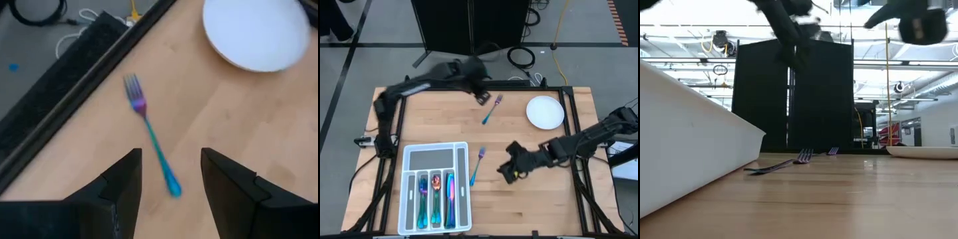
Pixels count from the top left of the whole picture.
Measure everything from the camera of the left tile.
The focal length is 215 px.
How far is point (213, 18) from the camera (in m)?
0.386
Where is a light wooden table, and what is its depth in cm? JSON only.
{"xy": [260, 133], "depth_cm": 35.4}
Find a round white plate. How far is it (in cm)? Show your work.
Position in the image: (257, 31)
Opposite edges: (206, 36), (309, 36)
Apparent size = 309 − 206 = 103 px
True size ≈ 18.8 cm
Distance from the camera = focal length × true size ÷ apparent size = 215 × 18.8 ÷ 103 = 39.2 cm
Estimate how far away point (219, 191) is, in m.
0.085
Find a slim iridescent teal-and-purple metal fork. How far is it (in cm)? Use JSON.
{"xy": [168, 178], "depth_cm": 32.0}
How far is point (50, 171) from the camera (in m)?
0.310
